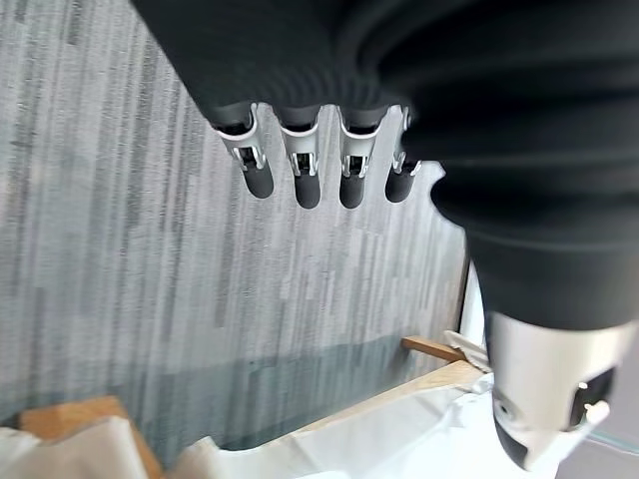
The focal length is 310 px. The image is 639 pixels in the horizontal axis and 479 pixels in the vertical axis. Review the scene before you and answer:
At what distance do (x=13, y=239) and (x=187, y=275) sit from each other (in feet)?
0.811

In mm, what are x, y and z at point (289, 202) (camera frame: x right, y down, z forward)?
(-98, -137, 771)

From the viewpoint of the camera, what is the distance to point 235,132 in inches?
4.72

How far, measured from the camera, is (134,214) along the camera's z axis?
0.523 m

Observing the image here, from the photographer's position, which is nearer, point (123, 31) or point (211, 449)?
point (211, 449)

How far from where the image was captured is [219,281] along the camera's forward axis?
65.4 cm

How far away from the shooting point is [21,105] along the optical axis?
0.408 m

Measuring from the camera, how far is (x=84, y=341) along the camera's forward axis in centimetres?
49.1

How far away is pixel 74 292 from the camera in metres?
0.475

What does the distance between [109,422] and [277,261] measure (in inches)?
18.36

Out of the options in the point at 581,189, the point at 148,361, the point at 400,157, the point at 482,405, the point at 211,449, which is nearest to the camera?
the point at 581,189

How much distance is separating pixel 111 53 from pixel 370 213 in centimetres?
75.1

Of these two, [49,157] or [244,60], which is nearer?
[244,60]

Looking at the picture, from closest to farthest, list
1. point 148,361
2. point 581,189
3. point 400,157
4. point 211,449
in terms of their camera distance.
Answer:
1. point 581,189
2. point 400,157
3. point 211,449
4. point 148,361

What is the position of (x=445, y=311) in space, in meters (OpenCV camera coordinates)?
(0.592, 0.276, 1.573)

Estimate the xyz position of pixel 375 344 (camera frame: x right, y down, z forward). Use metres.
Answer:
(0.173, 0.320, 1.135)

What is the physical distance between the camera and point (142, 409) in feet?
1.861

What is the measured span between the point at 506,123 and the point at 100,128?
0.596 meters

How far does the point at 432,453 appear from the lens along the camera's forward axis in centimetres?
45.9

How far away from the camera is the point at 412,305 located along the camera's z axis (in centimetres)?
131.6

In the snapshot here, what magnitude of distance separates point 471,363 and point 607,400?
1139mm

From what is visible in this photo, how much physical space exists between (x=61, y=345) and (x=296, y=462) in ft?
1.281

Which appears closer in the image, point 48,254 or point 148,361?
point 48,254
